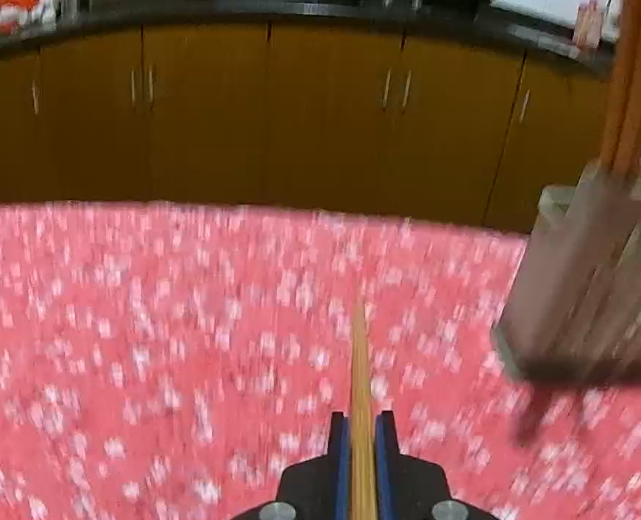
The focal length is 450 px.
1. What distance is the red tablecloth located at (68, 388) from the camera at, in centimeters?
23.1
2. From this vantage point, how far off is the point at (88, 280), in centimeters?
31.5
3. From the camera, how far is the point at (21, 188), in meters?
1.415
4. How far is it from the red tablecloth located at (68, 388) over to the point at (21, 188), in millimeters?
1574
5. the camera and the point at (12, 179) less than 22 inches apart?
No
